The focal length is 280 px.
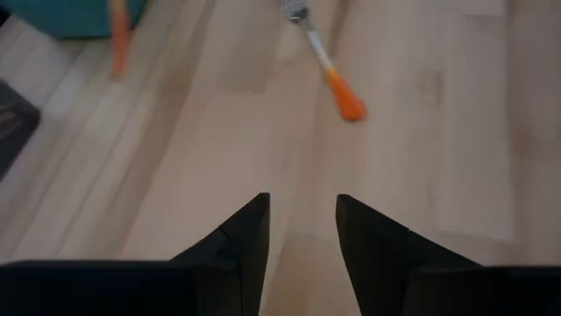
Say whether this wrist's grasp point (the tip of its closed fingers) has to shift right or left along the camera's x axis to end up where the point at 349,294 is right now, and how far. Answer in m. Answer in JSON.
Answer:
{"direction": "right", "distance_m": 0.030}

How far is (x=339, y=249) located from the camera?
17.9 cm

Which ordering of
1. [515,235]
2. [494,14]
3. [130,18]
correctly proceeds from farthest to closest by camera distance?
1. [130,18]
2. [494,14]
3. [515,235]

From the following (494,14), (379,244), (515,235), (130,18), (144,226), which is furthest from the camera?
(130,18)

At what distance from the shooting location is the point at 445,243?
0.172 m

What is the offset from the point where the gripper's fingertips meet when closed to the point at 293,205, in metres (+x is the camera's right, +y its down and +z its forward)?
(-0.003, 0.012, 0.085)

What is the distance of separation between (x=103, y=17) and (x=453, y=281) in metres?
0.339

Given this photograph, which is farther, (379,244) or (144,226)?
(144,226)

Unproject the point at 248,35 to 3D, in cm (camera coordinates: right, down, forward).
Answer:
(-3.2, -11.8, 26.7)

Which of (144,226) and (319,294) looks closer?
(319,294)

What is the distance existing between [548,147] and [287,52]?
204 mm

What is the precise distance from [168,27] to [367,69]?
0.666 feet

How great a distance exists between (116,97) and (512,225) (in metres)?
0.320

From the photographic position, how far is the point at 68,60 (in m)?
0.287

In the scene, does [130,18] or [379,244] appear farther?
[130,18]

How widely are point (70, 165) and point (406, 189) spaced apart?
26.3cm

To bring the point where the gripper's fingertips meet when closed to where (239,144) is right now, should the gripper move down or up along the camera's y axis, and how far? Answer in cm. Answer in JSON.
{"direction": "up", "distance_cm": 3.2}

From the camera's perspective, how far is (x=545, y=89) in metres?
0.204

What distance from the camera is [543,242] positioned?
165mm

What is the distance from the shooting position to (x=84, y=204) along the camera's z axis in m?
0.217

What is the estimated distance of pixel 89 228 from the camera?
208 millimetres

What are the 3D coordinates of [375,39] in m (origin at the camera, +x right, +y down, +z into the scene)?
(0.080, -0.105, 0.244)

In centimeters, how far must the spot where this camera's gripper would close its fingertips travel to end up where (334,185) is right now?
9.1

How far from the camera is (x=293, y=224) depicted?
189 mm

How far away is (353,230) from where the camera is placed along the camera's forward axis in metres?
0.088

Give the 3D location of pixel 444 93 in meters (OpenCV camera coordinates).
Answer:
(0.123, -0.051, 0.214)

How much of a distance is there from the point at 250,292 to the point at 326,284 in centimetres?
11.6
